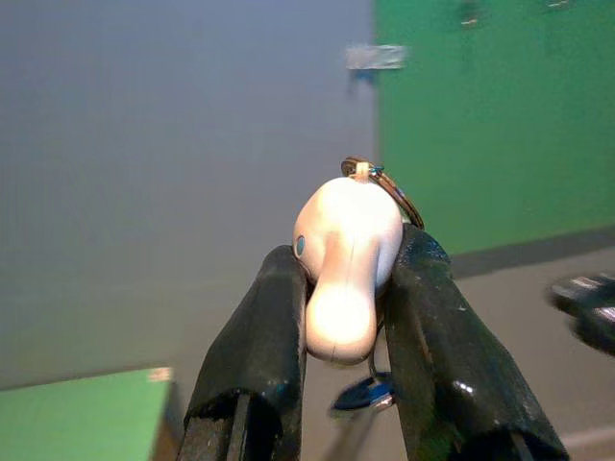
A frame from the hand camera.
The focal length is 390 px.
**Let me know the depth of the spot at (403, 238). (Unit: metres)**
0.086m

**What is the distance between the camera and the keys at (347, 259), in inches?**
3.0in

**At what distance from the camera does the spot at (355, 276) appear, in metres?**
0.076m

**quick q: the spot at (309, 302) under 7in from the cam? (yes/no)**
yes

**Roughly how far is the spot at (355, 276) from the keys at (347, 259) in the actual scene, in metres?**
0.004m

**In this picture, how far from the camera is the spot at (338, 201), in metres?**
0.083m

